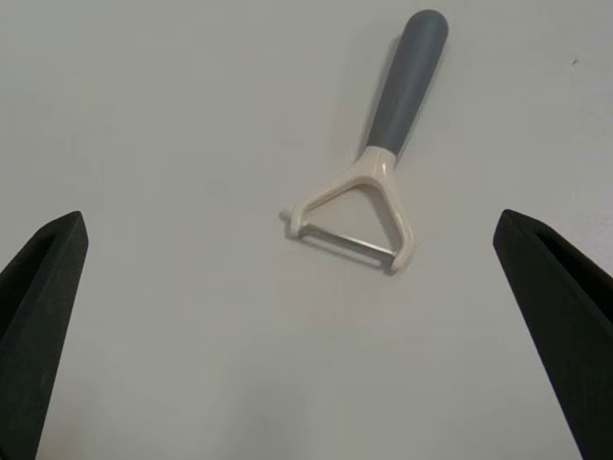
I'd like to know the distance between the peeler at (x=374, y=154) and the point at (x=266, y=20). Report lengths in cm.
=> 12.0 cm
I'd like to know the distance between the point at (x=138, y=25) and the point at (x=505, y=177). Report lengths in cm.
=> 25.0 cm
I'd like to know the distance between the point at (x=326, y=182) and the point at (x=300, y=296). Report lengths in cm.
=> 6.6 cm
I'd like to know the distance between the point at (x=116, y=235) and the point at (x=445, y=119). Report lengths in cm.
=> 20.1 cm
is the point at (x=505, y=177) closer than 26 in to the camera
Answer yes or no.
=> yes
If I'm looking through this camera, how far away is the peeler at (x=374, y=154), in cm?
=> 29.5 cm
